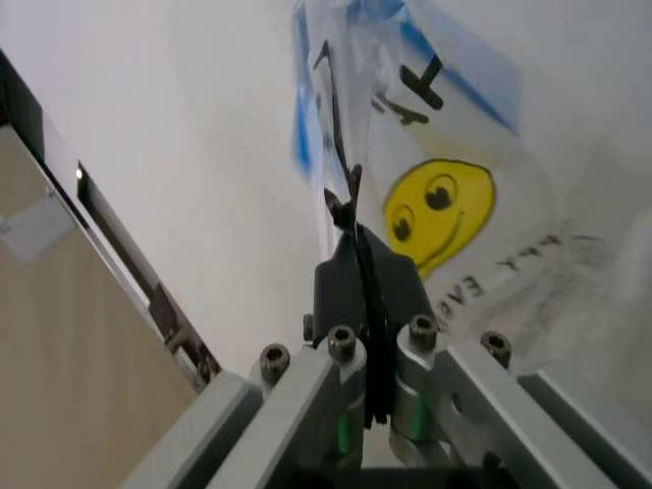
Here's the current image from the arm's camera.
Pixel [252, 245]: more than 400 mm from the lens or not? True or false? true
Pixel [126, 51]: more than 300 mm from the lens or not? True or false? true
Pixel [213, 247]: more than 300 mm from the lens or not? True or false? true
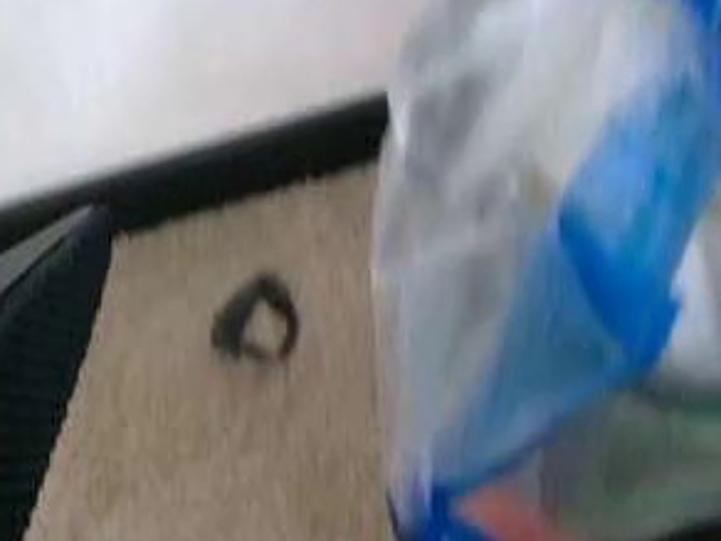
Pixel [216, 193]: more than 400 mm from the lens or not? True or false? true
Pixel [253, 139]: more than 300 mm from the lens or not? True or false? true
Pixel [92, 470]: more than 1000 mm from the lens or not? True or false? false
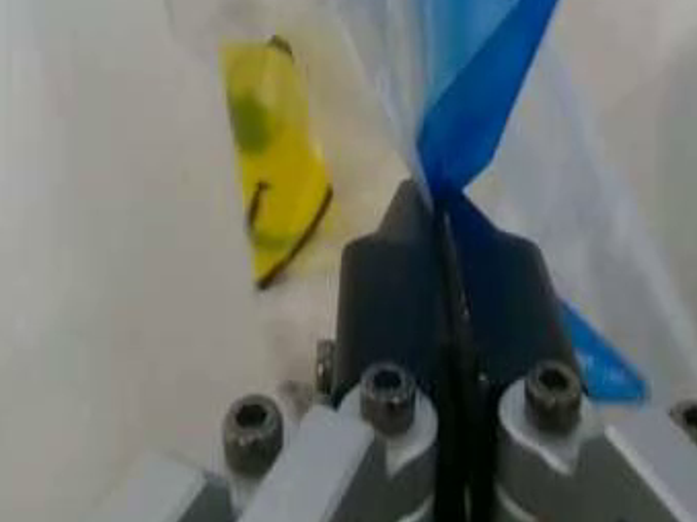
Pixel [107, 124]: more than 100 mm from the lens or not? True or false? true
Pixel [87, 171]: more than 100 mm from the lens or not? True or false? true
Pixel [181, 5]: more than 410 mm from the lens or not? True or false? false
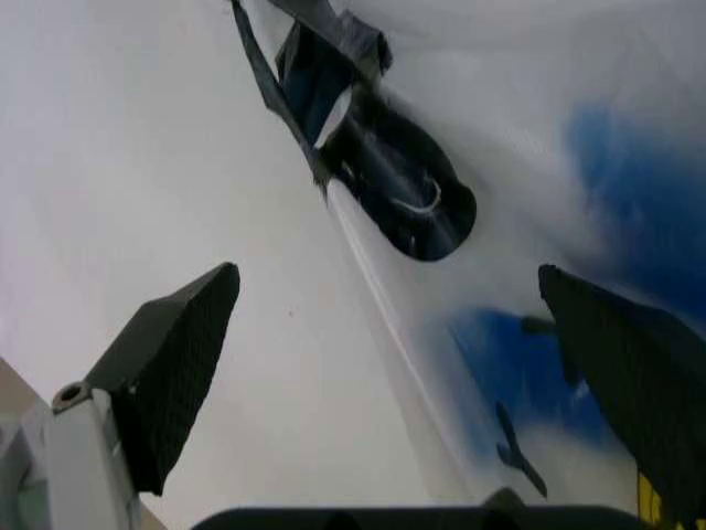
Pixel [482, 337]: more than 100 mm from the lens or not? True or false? true
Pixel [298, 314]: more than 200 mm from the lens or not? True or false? true
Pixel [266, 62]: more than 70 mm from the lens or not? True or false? true
